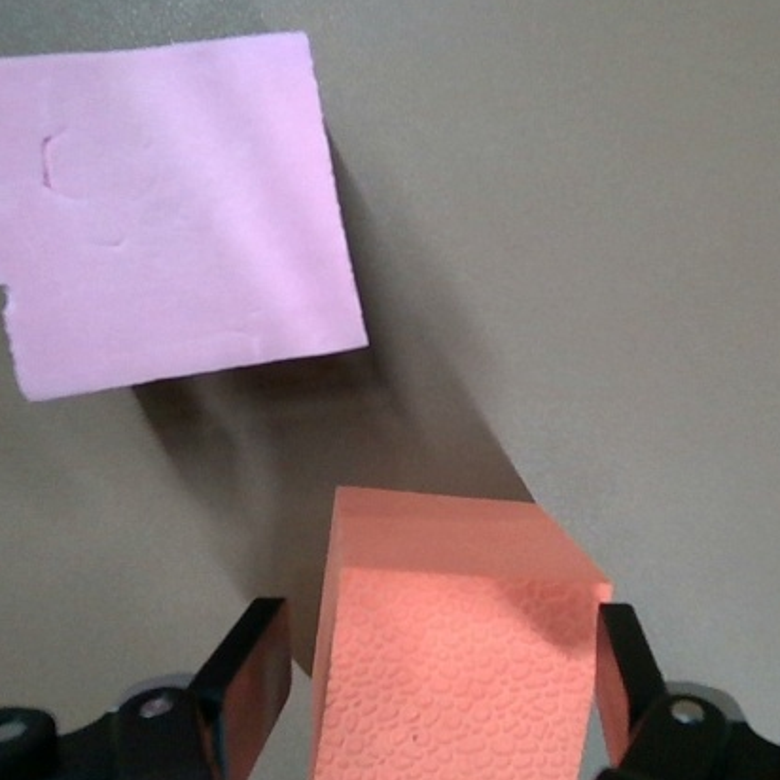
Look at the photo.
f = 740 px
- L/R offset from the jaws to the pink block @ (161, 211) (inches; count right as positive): -1.9
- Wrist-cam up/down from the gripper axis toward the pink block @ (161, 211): up
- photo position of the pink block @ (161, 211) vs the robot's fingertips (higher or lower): higher
